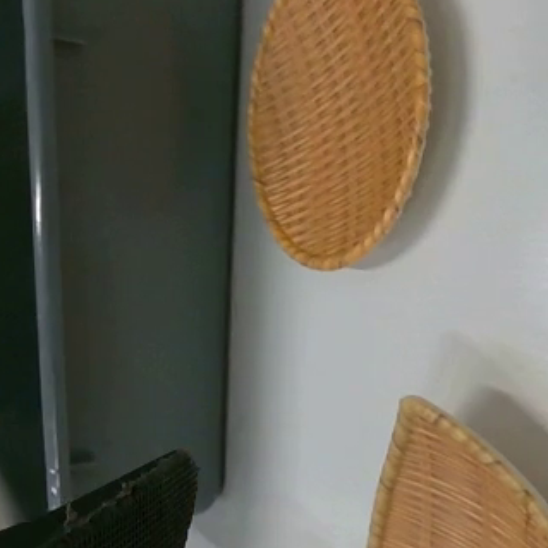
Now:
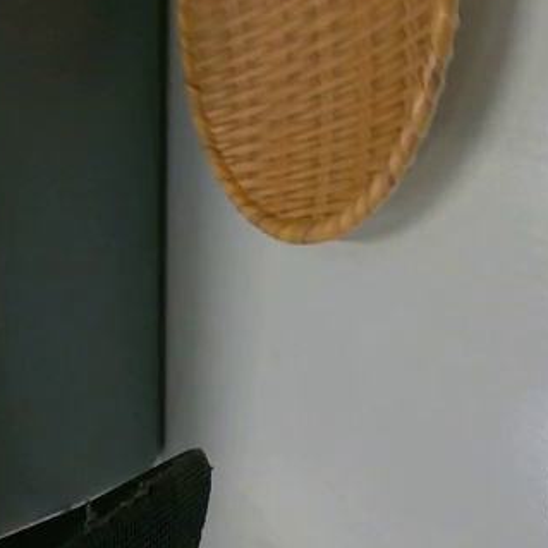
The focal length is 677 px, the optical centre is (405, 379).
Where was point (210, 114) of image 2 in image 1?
[270, 198]
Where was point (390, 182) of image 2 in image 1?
[396, 210]
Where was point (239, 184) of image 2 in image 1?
[292, 240]
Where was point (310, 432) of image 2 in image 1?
[347, 425]
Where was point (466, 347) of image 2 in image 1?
[455, 320]
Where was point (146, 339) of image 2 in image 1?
[214, 387]
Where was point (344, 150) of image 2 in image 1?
[365, 201]
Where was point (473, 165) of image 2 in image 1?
[449, 197]
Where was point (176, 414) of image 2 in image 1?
[235, 453]
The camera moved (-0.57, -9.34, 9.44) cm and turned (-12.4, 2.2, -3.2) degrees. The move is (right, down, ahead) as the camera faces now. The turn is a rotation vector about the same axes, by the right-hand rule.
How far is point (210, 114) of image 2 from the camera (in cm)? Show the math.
Match in image 1: (270, 198)
Lens distortion: small
With the camera's turn undone = (270, 198) rotated by (12.4, -2.2, 3.2) degrees = (245, 17)
Parallax in y = 17 - 114 = -97 px
Pixels from centre = 17 - 379 = -362 px
Depth = (focal length × move down - pixels from centre × move ahead) / parallax = (677 × (-9.34) - (-362) × 9.44) / (-97) = (-6323.18 - (-3417.28)) / (-97) = -2905.9 / (-97) = 30.0 cm
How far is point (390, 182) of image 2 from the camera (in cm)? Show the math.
Match in image 1: (396, 210)
Lens distortion: small
With the camera's turn undone = (396, 210) rotated by (12.4, -2.2, 3.2) degrees = (383, 41)
Parallax in y = 41 - 182 = -141 px
Pixels from centre = 41 - 379 = -338 px
Depth = (focal length × move down - pixels from centre × move ahead) / parallax = (677 × (-9.34) - (-338) × 9.44) / (-141) = (-6323.18 - (-3190.72)) / (-141) = -3132.46 / (-141) = 22.2 cm
